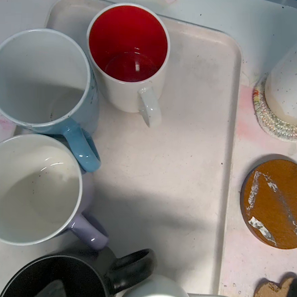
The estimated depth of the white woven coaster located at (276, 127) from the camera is 12.0 inches.
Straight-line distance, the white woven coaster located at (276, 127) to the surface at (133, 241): 9.5 inches.
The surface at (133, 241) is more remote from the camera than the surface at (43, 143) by 2.0 inches.
